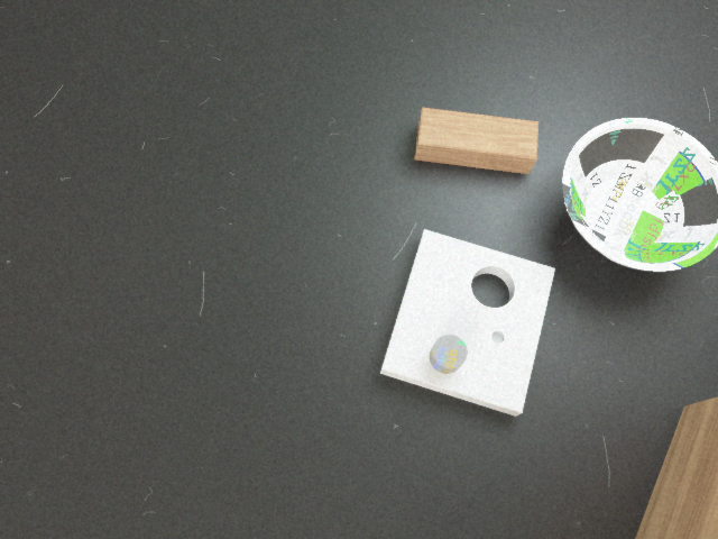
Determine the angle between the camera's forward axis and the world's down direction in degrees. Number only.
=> 19
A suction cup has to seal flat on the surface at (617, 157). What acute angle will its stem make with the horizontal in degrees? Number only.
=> 36
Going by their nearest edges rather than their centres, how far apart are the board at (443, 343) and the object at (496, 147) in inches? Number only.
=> 1.8
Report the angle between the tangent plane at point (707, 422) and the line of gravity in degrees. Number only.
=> 0
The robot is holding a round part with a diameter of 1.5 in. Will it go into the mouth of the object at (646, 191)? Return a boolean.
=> true
